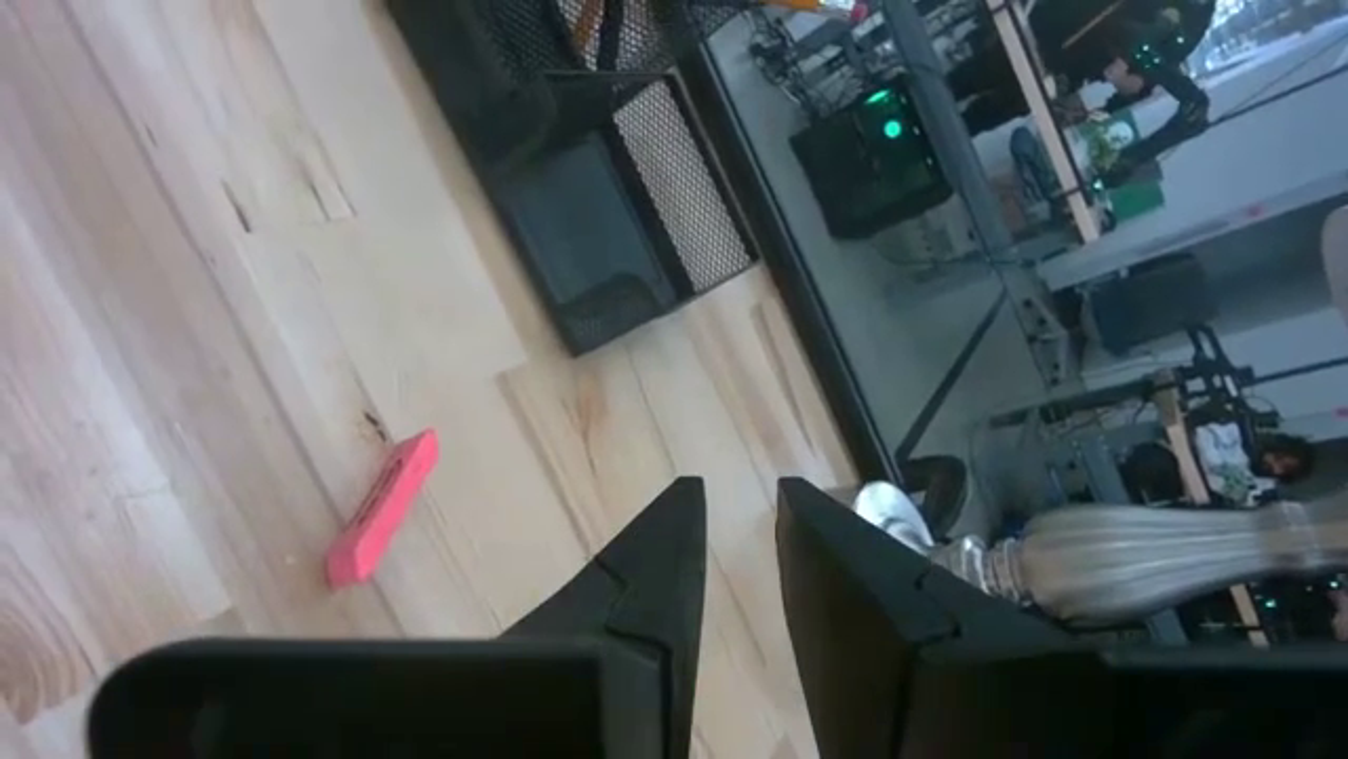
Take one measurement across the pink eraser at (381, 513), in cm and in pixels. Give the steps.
Physical size ≈ 5.1 cm
Edges: (334, 587), (433, 433)
Size in the image = √((433 − 334)² + (587 − 433)²) = 183 px
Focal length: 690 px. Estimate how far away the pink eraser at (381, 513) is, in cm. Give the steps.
Distance = focal length × physical size / size in the image = 690 × 5.1 / 183 = 19.2 cm
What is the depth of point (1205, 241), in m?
4.173
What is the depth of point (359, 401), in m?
0.218
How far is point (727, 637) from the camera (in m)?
0.319
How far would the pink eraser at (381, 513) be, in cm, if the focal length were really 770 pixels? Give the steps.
Distance = focal length × physical size / size in the image = 770 × 5.1 / 183 = 21.5 cm
